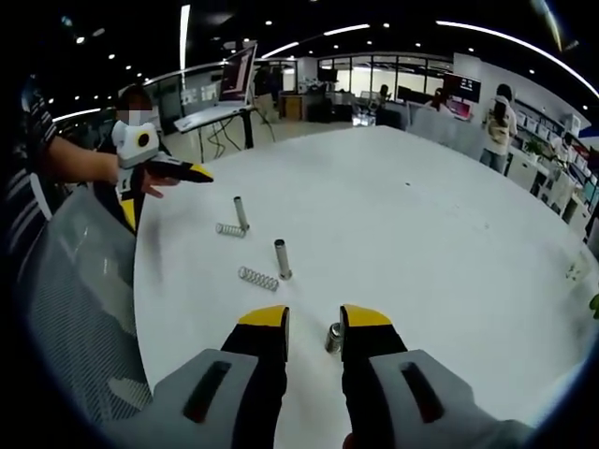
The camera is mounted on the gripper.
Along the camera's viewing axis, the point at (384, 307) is 200mm out.
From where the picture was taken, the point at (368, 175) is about 471mm away.
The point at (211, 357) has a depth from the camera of 54mm.
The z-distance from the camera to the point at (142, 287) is 211mm.
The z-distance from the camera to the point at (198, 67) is 3587mm.
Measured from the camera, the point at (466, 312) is 172mm away.
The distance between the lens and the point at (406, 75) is 3606mm.
